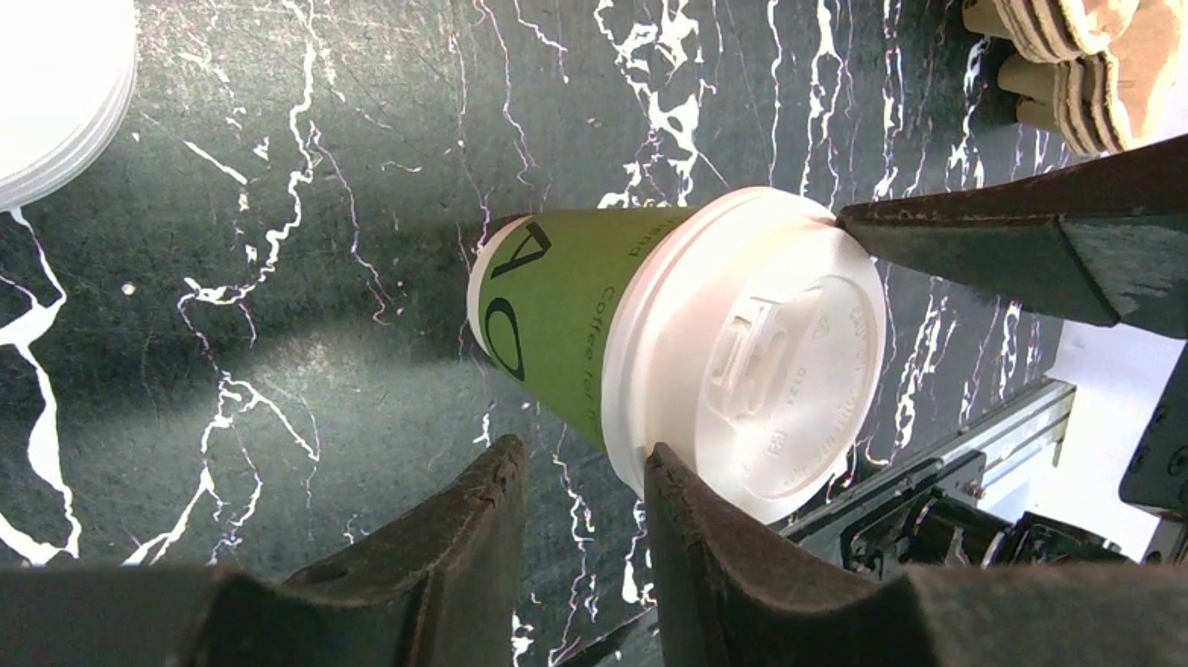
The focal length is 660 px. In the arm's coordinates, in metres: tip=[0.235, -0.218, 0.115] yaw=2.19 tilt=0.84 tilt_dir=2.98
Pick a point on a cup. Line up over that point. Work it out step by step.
Cup: pixel (682, 322)
Spot straight below the gripper: (404, 348)
Gap right in the picture ≈ 0.017 m
Gap up in the picture ≈ 0.029 m
Picture right, in the arm's axes = (cos(yaw), sin(yaw)) = (cos(2.19), sin(2.19)) = (-0.580, 0.814)
Picture up, in the arm's axes = (-sin(yaw), cos(yaw)) = (-0.814, -0.580)
Move = gap right · picture right + gap up · picture up = 0.017 · (-0.580, 0.814) + 0.029 · (-0.814, -0.580) = (-0.033, -0.003) m
Goal = tip + move = (0.235, -0.218) + (-0.033, -0.003) = (0.202, -0.221) m
Length of the move = √((-0.033)² + (-0.003)²) = 0.033 m
Already lined up (within 0.02 m)? 0.033 ≥ 0.02, so no
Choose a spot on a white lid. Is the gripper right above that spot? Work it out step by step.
White lid: pixel (47, 49)
Spot straight below the gripper: (404, 348)
Gap right in the picture ≈ -0.080 m
Gap up in the picture ≈ 0.081 m
Picture right, in the arm's axes = (cos(yaw), sin(yaw)) = (cos(2.19), sin(2.19)) = (-0.580, 0.814)
Picture up, in the arm's axes = (-sin(yaw), cos(yaw)) = (-0.814, -0.580)
Move = gap right · picture right + gap up · picture up = -0.080 · (-0.580, 0.814) + 0.081 · (-0.814, -0.580) = (-0.020, -0.112) m
Goal = tip + move = (0.235, -0.218) + (-0.020, -0.112) = (0.215, -0.330) m
Length of the move = √((-0.020)² + (-0.112)²) = 0.114 m
Lined up (within 0.02 m)? 0.114 ≥ 0.02, so no
